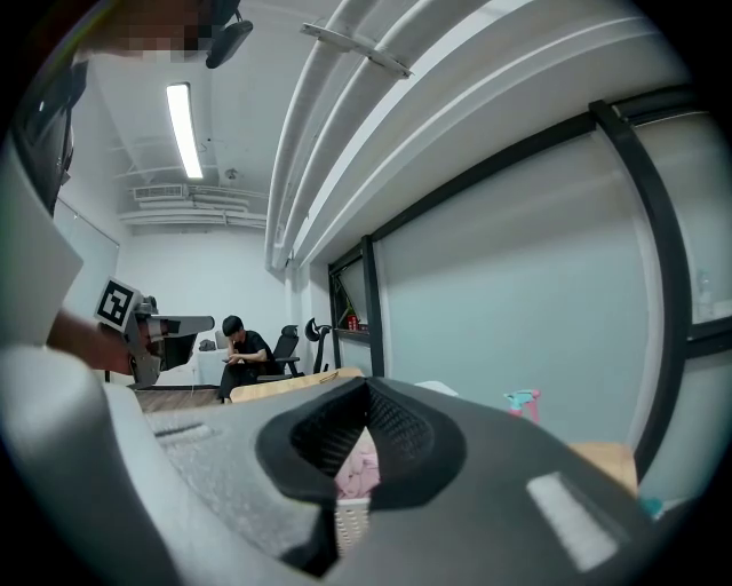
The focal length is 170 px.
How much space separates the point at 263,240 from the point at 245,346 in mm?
2122

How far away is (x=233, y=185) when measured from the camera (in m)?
2.20

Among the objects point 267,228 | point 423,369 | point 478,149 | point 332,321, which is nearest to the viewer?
point 478,149

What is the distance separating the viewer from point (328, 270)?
232.6 cm

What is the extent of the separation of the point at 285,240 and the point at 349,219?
105.6 centimetres

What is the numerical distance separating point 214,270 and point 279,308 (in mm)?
1354

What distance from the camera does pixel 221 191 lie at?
2.11 meters

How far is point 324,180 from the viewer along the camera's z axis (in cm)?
100.4

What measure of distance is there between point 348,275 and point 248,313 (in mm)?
1966

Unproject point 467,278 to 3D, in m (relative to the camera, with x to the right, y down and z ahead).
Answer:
(0.540, -0.082, 0.855)

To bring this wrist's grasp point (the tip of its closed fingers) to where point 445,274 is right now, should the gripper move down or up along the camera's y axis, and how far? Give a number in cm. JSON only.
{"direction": "up", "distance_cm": 17.0}

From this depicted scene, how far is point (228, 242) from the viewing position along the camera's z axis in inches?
101.28

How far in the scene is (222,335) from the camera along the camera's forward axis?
6.839 ft

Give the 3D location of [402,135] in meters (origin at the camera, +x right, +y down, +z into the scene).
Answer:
(0.185, -0.835, 0.716)

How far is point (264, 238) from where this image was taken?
2.92 m

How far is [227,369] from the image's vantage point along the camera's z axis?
144.5 cm

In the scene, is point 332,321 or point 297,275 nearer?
point 332,321

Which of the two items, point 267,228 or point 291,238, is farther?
point 291,238

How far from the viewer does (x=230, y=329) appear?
4.839 feet

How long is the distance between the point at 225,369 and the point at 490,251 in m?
2.43

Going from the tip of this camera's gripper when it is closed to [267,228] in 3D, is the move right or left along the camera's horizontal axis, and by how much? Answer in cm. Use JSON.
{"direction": "left", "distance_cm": 102.2}

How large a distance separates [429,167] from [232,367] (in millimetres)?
2366

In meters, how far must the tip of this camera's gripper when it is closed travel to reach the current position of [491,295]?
0.89

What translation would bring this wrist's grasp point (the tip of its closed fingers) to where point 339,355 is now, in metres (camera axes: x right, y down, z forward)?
(-0.367, 0.777, 2.139)

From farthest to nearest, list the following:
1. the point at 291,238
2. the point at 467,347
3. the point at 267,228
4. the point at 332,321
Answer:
the point at 332,321, the point at 291,238, the point at 267,228, the point at 467,347

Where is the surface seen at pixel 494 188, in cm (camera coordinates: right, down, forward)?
(64.3, -53.2, 67.5)

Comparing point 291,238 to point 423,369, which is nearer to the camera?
point 423,369
